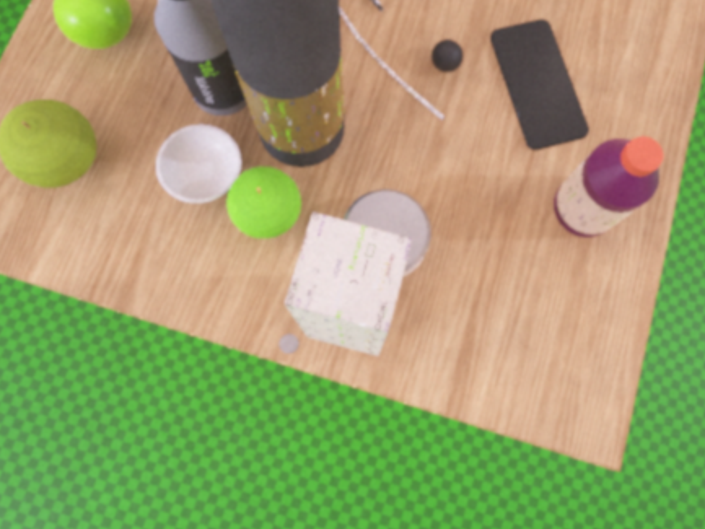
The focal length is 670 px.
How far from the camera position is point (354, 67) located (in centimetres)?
70.2

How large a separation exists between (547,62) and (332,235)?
38.4 centimetres

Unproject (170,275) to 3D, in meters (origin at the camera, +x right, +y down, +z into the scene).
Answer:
(-0.174, 0.010, 0.657)

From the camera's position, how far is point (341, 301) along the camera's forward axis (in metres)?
0.44

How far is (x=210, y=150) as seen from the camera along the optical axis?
67.9cm

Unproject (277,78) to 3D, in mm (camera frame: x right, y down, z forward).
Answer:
(-55, -138, 495)

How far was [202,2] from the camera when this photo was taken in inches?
21.20

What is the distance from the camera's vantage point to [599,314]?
2.119ft

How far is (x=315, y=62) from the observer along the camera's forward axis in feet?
1.60

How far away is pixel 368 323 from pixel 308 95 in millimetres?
201

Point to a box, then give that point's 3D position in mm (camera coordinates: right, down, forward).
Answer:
[347,282], at (-3, 12, 442)

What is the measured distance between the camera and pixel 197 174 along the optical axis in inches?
26.54

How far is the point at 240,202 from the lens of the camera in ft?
2.00

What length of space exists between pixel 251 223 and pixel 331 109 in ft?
0.41

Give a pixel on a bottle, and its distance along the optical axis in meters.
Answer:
(609,186), 0.552 meters
